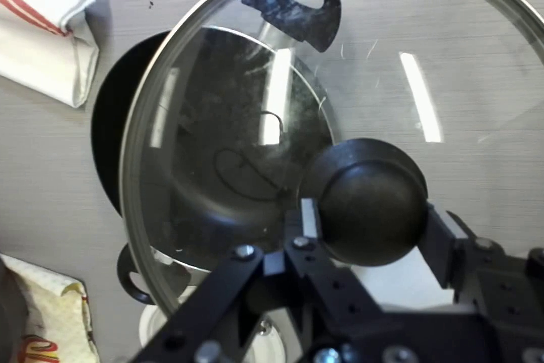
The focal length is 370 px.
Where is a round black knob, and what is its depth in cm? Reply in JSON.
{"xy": [364, 183], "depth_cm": 15.7}
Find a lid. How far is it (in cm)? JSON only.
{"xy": [281, 77], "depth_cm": 20.5}
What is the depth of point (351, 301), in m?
0.09
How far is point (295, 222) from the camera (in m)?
0.15
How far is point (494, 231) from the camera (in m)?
0.44
